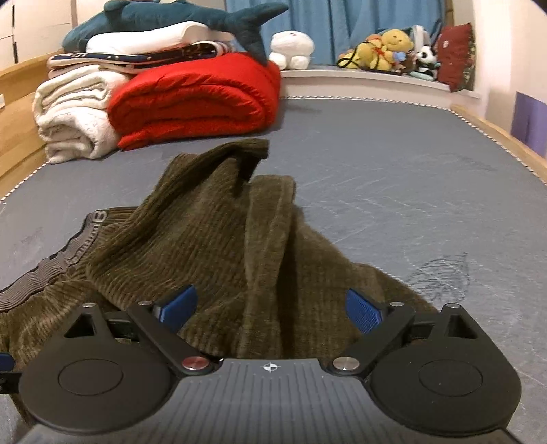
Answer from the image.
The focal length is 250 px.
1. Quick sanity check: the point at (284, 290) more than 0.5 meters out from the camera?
Nope.
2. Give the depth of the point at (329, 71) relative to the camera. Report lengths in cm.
The depth is 99.4 centimeters.
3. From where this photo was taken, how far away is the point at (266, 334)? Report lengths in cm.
Around 16.8 centimeters.
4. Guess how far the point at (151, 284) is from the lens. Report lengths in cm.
22.6 centimeters.
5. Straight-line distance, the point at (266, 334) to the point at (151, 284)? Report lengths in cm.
Around 12.8 centimeters, point to point.
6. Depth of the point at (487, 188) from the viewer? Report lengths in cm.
Close to 39.9 centimeters.
